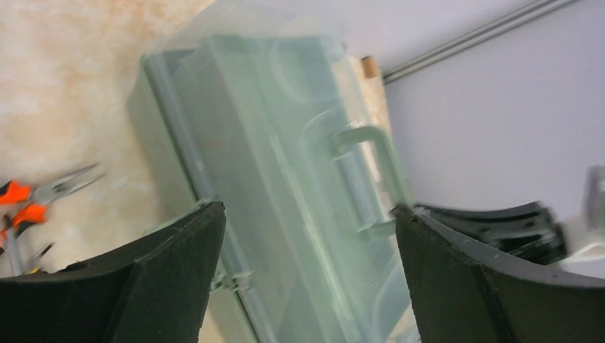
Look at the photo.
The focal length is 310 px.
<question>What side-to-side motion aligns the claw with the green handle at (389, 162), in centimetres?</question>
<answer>right by 7.9 centimetres</answer>
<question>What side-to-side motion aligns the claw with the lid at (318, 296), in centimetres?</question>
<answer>right by 1.0 centimetres</answer>
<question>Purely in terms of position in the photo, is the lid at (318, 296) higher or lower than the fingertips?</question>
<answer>lower</answer>
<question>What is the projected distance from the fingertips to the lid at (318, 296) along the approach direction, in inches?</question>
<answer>0.7 inches</answer>
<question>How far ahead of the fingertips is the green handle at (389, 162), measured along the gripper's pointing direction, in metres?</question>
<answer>0.116 metres</answer>
